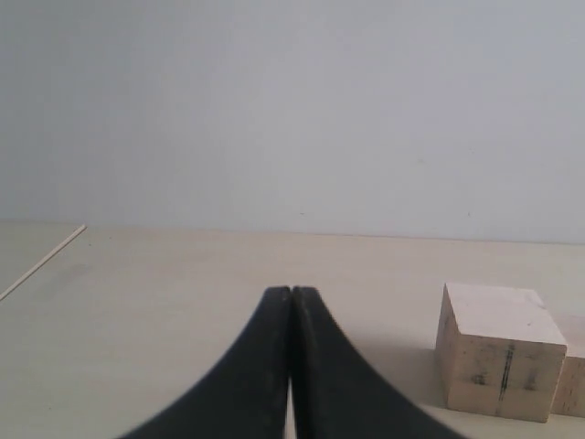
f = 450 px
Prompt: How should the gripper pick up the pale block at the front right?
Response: Open the jaws wide and grip it firmly by two opposite sides, without bumping the piece beside it.

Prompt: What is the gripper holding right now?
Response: Nothing that can be seen.

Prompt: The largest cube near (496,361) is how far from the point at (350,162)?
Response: 36.0 centimeters

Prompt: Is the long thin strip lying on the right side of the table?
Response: No, it's on the left side.

